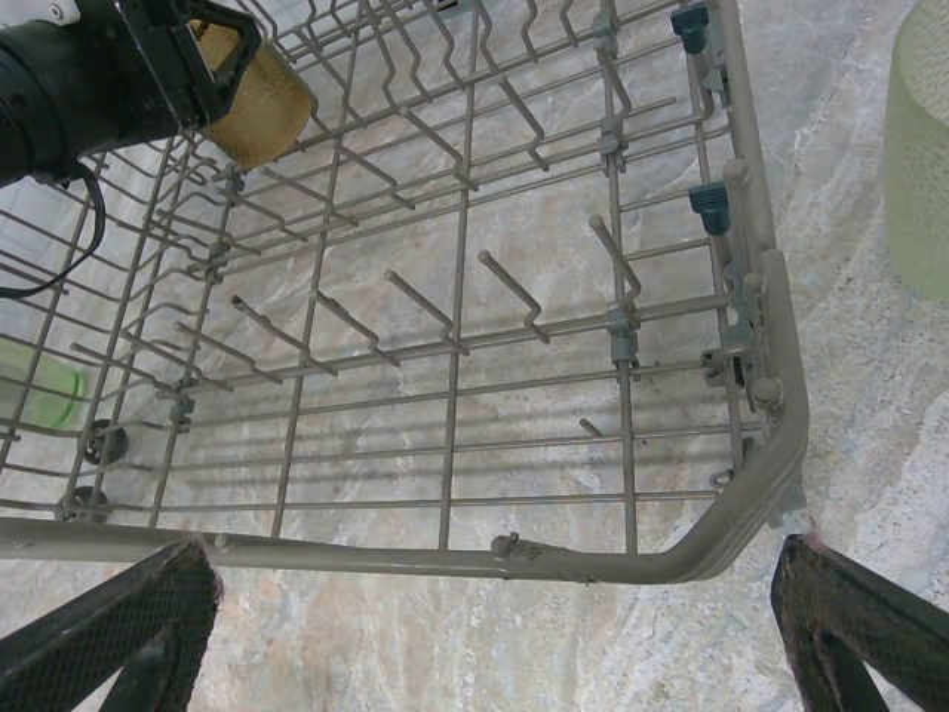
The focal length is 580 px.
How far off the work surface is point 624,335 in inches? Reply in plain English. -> Point 624,335 is 0.8 inches above the work surface.
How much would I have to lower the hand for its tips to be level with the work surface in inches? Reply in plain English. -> The fingertips are 7.3 inches off the work surface.
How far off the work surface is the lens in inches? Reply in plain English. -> The lens's height over the work surface is 10.9 inches.
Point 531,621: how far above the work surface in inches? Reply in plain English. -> Relative to the work surface, the height of point 531,621 is 0.0 inches.
